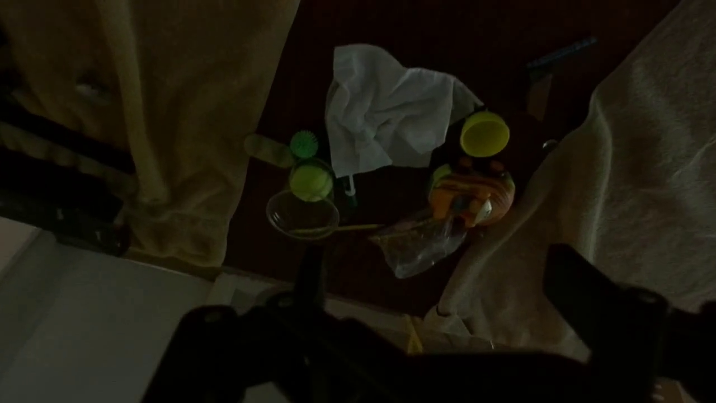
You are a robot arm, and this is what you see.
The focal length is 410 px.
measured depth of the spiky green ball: 0.55 meters
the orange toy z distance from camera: 0.56 meters
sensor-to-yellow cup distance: 0.52 meters
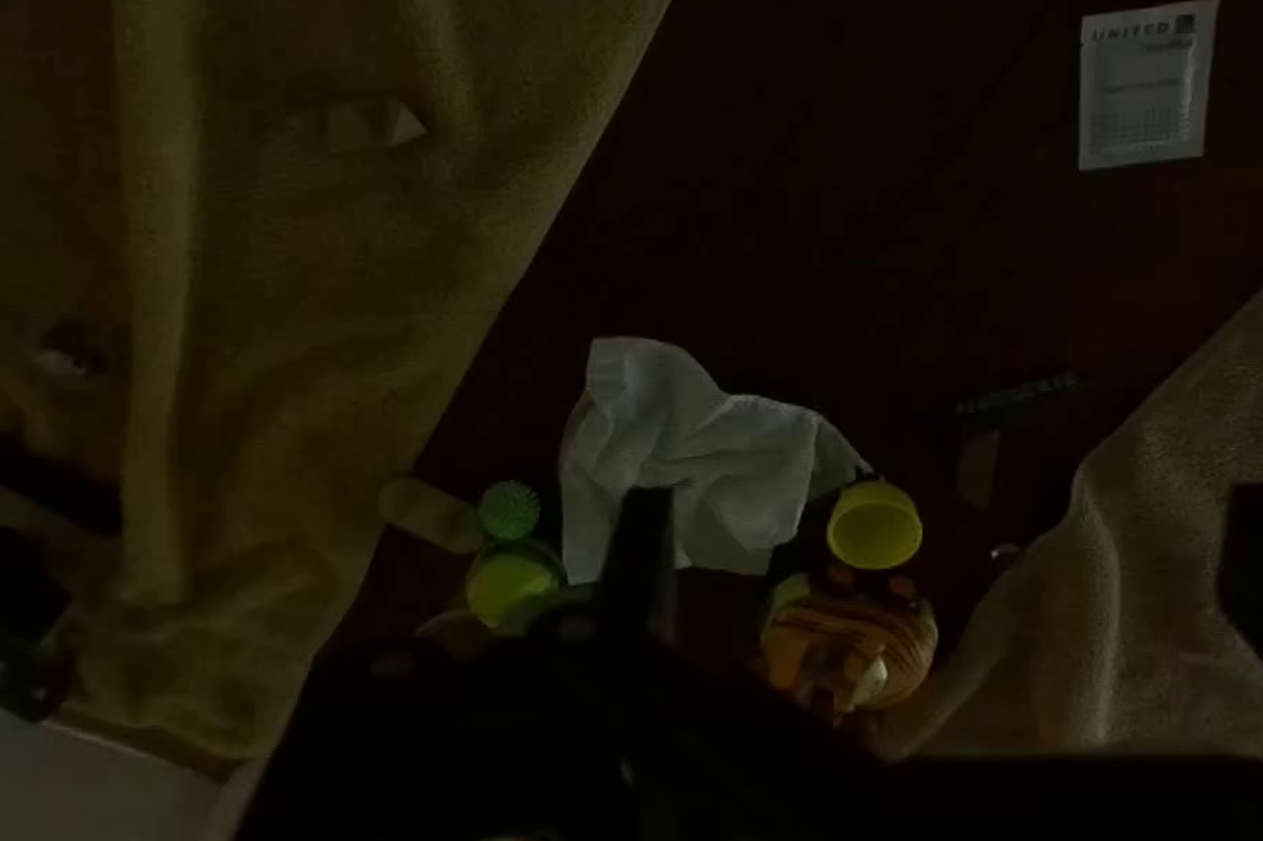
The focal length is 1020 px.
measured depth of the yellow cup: 0.66 meters
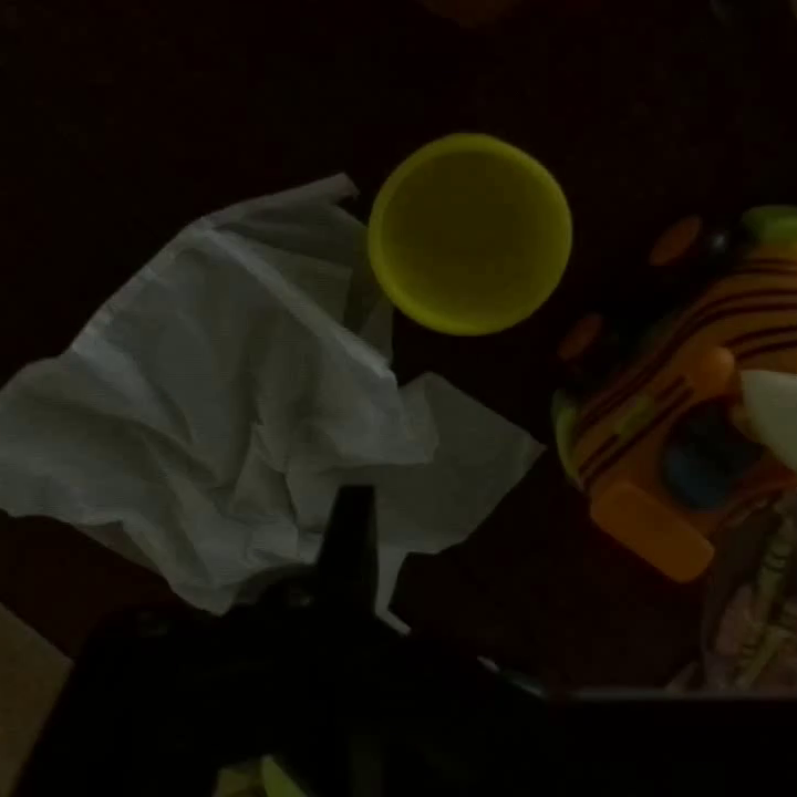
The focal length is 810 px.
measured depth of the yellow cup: 0.26 meters
